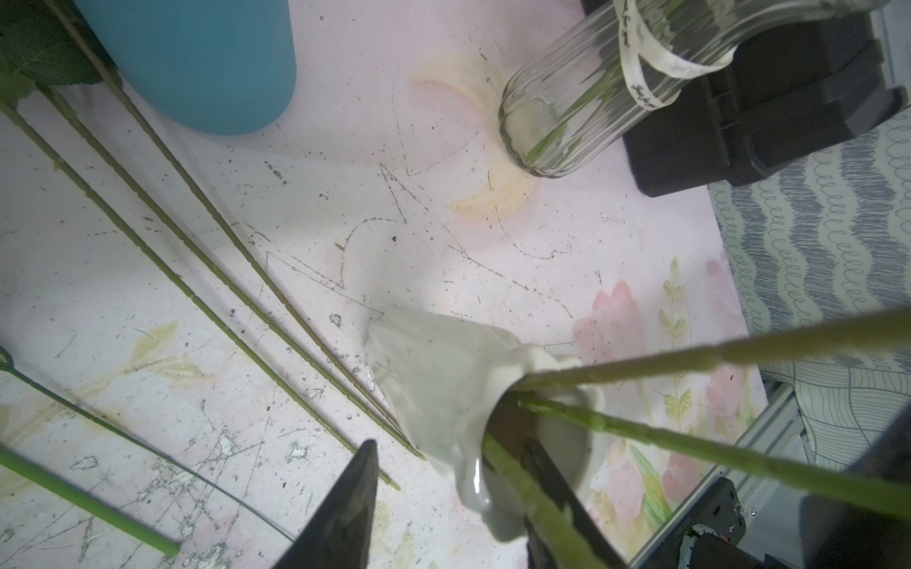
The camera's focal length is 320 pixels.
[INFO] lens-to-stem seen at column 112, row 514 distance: 18.3 centimetres
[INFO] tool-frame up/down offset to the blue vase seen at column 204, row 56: up 10.8 centimetres
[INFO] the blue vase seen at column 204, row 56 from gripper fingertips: 20.0 centimetres
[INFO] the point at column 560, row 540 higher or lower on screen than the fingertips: lower
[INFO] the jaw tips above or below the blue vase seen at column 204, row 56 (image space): below
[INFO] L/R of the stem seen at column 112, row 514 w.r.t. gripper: left
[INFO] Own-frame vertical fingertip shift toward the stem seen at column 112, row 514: down
